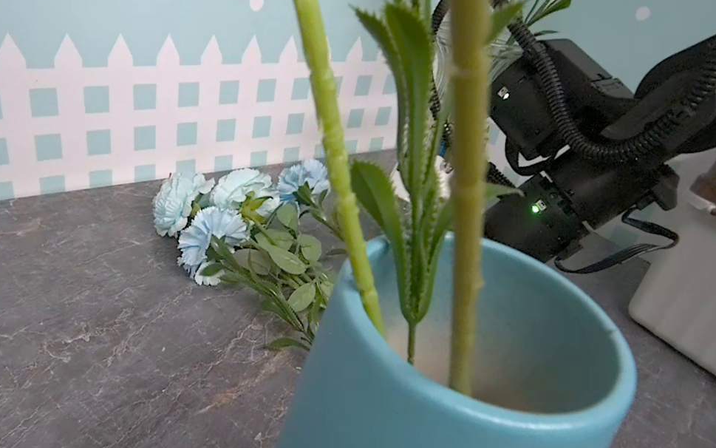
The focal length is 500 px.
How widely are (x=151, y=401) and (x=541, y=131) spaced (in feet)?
1.095

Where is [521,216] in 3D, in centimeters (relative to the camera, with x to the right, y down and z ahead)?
(11.2, -0.4, 41.0)

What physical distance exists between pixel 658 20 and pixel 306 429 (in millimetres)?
772

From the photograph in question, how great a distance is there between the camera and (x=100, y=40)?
1.707ft

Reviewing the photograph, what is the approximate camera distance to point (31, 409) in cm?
29.0

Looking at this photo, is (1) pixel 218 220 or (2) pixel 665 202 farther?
(1) pixel 218 220

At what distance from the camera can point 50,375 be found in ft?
1.037

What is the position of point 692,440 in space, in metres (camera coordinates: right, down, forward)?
(0.252, 0.162, 0.462)

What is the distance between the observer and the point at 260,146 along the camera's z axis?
2.430ft

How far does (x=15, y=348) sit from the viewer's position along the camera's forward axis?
0.325 metres

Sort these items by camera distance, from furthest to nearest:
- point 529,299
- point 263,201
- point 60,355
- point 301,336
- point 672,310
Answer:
point 672,310 → point 263,201 → point 301,336 → point 60,355 → point 529,299

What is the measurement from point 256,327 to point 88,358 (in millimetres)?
143

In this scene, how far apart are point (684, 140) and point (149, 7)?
1.656ft

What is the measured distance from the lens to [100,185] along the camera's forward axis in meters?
0.590

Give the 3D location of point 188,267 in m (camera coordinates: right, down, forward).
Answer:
(-0.158, 0.038, 0.436)

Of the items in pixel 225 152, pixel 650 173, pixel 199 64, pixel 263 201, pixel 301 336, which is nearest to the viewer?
pixel 650 173

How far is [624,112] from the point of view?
0.376 meters

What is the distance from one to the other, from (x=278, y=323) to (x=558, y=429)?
349mm

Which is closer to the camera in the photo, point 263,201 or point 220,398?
point 220,398

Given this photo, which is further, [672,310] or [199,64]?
[199,64]

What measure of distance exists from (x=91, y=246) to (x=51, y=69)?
0.660 ft

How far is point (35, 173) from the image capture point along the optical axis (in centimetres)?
52.4

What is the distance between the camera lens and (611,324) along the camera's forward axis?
0.142 metres
